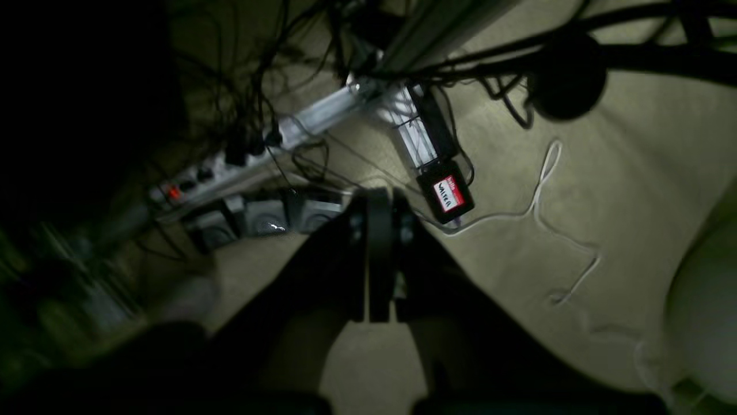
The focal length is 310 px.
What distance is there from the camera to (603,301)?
421 mm

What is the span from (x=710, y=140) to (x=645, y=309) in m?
0.23

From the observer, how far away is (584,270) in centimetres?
40.6

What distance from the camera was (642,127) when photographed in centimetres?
36.6

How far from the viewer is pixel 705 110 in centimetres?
37.0

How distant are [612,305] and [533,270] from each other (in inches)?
5.44

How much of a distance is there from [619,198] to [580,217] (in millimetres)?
55

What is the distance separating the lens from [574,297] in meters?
0.41

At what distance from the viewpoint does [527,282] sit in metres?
0.40

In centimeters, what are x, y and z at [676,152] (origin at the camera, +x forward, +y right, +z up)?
(37.9, 37.2, 7.2)

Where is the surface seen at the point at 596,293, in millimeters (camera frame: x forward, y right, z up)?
(417, 297, -110)

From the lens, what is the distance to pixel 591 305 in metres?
0.42

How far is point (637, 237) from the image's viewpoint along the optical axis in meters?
0.40

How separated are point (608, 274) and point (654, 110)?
20.9cm
